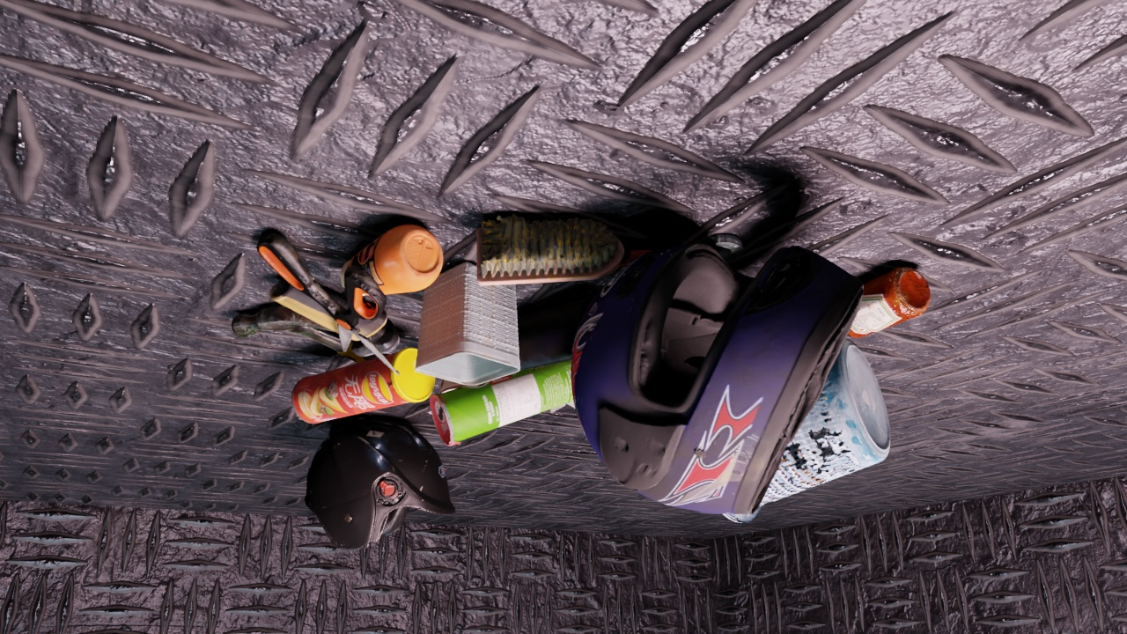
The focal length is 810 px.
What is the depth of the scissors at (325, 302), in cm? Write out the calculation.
Edges: (262, 230), (396, 371)
Physical size across the view ≈ 20.7 cm
Size in pixels = √((396 − 262)² + (371 − 230)²) = 195 px
Depth = focal length × physical size ÷ size in pixels = 810 × 20.7 ÷ 195 = 86.0 cm
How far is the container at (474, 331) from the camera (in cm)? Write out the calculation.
Edges: (468, 262), (468, 386)
Physical size across the view ≈ 13.9 cm
Size in pixels = 386 − 262 = 124 px
Depth = focal length × physical size ÷ size in pixels = 810 × 13.9 ÷ 124 = 90.8 cm
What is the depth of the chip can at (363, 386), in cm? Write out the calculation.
Edges: (297, 415), (432, 377)
Physical size across the view ≈ 19.0 cm
Size in pixels = √((432 − 297)² + (415 − 377)²) = 140 px
Depth = focal length × physical size ÷ size in pixels = 810 × 19.0 ÷ 140 = 109.9 cm
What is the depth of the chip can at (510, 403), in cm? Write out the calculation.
Edges: (434, 422), (572, 382)
Physical size across the view ≈ 19.4 cm
Size in pixels = √((572 − 434)² + (422 − 382)²) = 144 px
Depth = focal length × physical size ÷ size in pixels = 810 × 19.4 ÷ 144 = 109.1 cm
